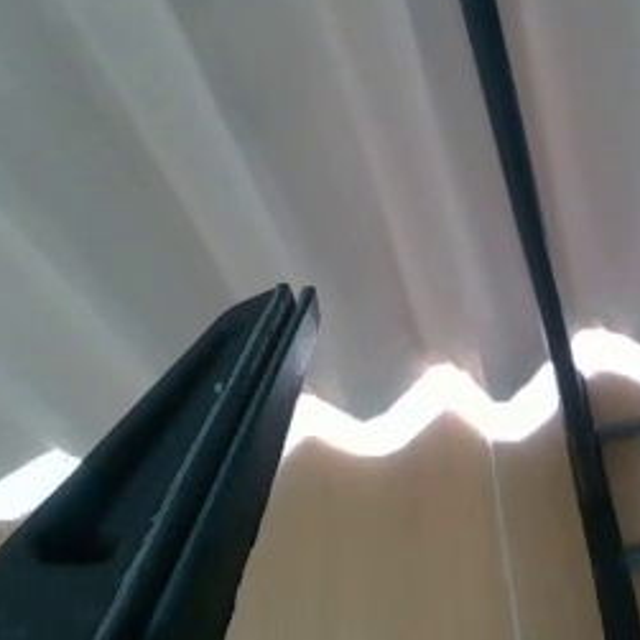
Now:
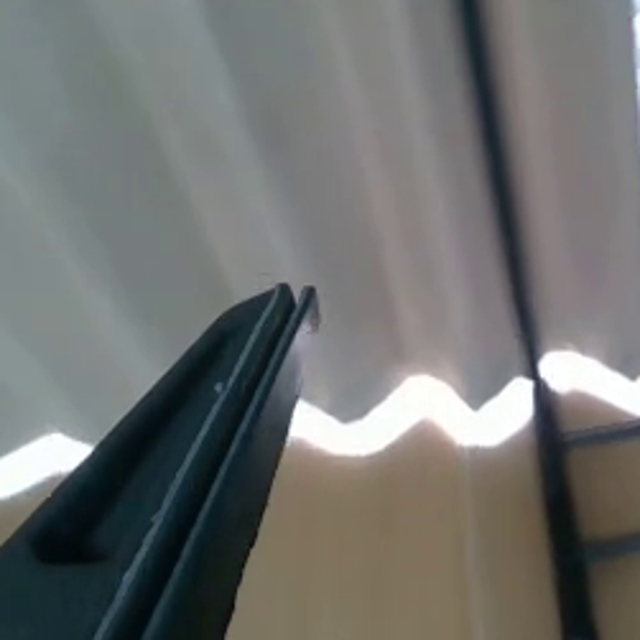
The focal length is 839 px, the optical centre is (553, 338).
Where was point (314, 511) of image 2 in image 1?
[334, 518]
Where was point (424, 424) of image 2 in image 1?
[446, 418]
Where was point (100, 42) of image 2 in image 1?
[50, 30]
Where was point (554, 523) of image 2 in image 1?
[593, 528]
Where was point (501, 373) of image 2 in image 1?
[528, 359]
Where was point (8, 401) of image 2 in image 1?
[3, 420]
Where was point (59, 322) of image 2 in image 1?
[45, 337]
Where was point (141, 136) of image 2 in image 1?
[109, 133]
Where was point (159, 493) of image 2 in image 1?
on the gripper
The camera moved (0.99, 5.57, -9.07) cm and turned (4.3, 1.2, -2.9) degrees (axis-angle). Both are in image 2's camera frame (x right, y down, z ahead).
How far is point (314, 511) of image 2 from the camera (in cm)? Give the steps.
In image 1: (334, 518)
Lens distortion: small
With the camera's turn undone = (334, 518) rotated by (-4.3, -1.2, 2.9) degrees = (300, 574)
Disparity in y = 574 - 511 = 63 px
Pixels from centre = 574 - 338 = 236 px
Depth = (focal length · move down - pixels from centre · move ahead) / disparity = (839 · 5.57 - 236 · (-9.07)) / 63 = (4673.23 - (-2140.52)) / 63 = 6813.75 / 63 = 108.2 cm
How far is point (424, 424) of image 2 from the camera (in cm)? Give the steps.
In image 1: (446, 418)
Lens distortion: small
With the camera's turn undone = (446, 418) rotated by (-4.3, -1.2, 2.9) degrees = (421, 476)
Disparity in y = 476 - 424 = 52 px
Pixels from centre = 476 - 338 = 138 px
Depth = (focal length · move down - pixels from centre · move ahead) / disparity = (839 · 5.57 - 138 · (-9.07)) / 52 = (4673.23 - (-1251.66)) / 52 = 5924.89 / 52 = 113.9 cm
